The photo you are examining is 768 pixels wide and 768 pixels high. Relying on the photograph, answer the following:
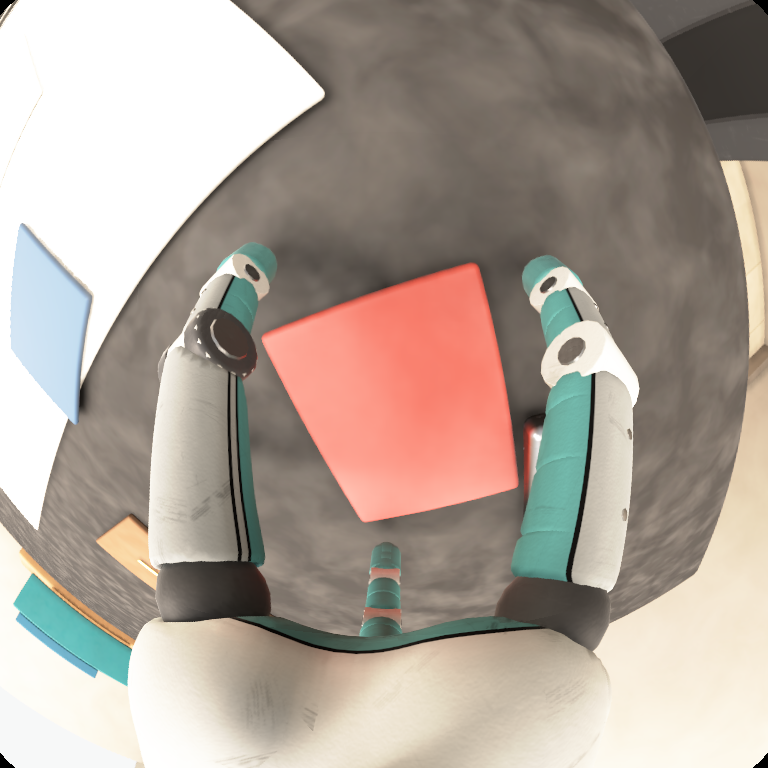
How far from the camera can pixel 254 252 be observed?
9.4cm

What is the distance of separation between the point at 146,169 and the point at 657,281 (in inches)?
10.08

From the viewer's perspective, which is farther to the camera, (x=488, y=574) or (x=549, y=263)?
(x=488, y=574)

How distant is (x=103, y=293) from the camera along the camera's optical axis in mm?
125

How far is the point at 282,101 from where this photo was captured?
8.7 cm

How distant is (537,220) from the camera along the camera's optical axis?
11.2 centimetres

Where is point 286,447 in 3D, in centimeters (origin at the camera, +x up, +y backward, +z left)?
(-3.5, -17.2, 5.4)

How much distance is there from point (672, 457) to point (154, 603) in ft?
2.435

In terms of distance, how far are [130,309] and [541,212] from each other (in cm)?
21.1

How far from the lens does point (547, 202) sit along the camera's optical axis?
10.8cm

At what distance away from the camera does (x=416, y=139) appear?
10.0 centimetres

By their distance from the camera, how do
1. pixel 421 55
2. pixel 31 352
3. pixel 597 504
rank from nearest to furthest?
pixel 597 504 → pixel 421 55 → pixel 31 352

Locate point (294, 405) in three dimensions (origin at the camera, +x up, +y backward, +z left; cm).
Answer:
(-1.1, -15.8, 4.5)

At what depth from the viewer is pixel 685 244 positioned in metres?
0.104

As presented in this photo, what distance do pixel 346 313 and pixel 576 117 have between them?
13.8cm

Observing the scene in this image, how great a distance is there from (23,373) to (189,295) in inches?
9.10

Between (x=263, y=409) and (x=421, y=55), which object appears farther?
(x=263, y=409)

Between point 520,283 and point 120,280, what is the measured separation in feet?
0.646

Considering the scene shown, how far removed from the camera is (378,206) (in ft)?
0.375

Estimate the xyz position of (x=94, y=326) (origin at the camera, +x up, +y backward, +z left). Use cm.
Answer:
(3.4, -13.4, 17.3)

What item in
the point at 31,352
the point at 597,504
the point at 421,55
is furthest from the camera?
the point at 31,352

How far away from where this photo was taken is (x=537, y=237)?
0.115 meters

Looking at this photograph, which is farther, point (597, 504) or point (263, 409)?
point (263, 409)
